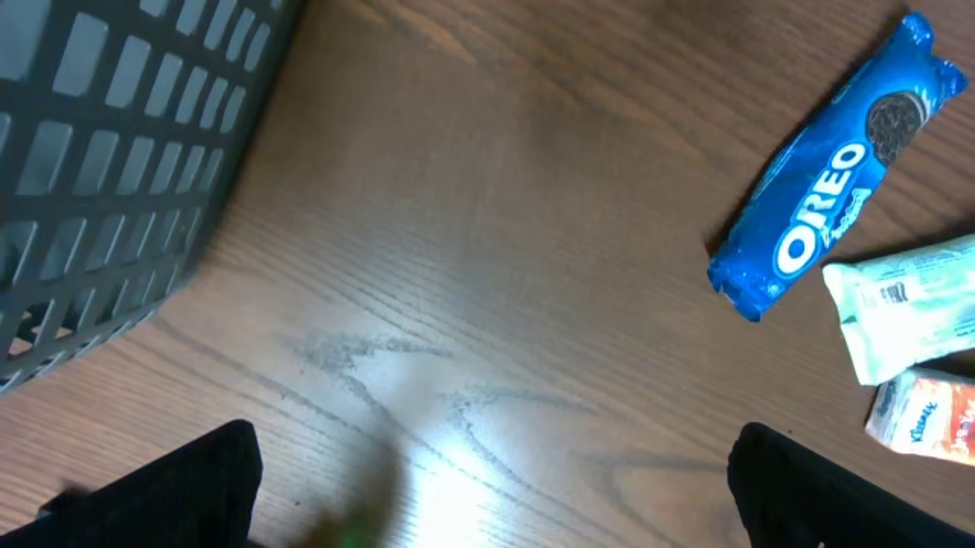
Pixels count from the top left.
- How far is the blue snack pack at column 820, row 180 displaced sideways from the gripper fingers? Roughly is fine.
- 20 centimetres to the right
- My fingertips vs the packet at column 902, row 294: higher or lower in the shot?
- lower
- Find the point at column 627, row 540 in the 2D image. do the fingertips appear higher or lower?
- higher
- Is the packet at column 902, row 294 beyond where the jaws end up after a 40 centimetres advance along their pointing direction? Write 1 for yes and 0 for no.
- 0
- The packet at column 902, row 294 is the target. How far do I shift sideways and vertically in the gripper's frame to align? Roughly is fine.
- 27 centimetres to the right / 8 centimetres down
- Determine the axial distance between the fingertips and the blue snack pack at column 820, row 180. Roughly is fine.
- 22 centimetres
